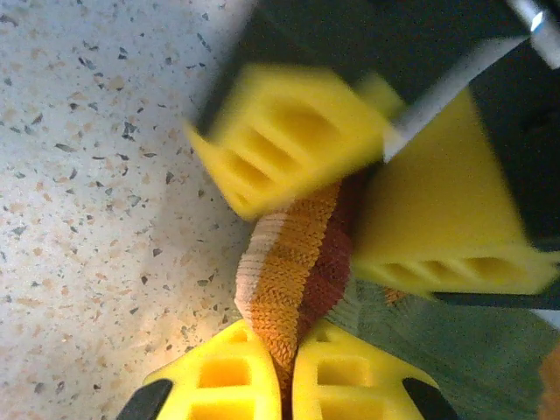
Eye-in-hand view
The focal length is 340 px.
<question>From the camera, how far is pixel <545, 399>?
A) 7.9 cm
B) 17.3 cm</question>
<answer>B</answer>
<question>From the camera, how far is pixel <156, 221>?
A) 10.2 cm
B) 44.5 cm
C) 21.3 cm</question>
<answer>A</answer>
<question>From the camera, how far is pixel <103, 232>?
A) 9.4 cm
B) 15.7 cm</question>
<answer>A</answer>
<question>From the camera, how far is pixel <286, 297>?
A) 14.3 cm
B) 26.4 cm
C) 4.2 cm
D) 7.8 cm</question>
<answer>D</answer>
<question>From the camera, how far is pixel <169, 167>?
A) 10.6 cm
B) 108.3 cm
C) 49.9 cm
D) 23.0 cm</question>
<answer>A</answer>
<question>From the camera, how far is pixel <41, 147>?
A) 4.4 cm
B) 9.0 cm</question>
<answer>B</answer>
